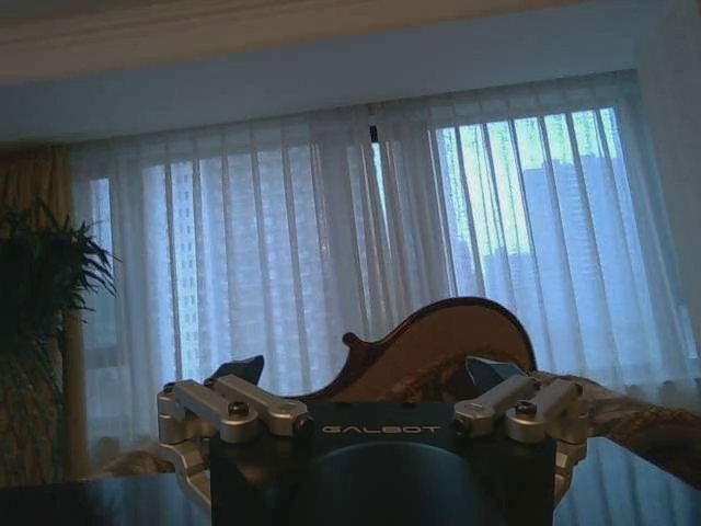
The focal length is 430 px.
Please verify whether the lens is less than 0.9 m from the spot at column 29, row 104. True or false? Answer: False.
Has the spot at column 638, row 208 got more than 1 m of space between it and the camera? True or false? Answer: True.
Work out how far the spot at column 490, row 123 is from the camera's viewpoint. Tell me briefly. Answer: Estimated at 2.72 m.
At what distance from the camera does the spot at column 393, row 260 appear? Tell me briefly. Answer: Close to 2.64 m.
